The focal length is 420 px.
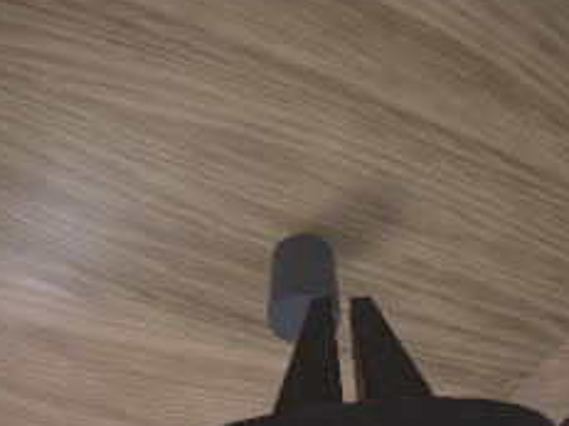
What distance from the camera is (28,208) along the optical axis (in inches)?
9.58

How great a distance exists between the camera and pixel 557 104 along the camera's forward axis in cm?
20.1

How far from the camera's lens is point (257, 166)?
0.742ft

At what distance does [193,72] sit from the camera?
20.0cm

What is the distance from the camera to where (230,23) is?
188 mm

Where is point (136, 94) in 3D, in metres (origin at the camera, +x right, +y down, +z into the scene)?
(-0.078, -0.061, 0.206)

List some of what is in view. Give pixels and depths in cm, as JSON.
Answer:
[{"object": "cylinder", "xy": [299, 284], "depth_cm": 20.8}]

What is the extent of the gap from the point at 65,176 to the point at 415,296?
0.238m

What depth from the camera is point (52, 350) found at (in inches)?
12.62

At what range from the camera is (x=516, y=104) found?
203 millimetres

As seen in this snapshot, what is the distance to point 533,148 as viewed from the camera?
21.6cm

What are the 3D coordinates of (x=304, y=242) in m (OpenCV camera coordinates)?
(0.011, 0.017, 0.239)
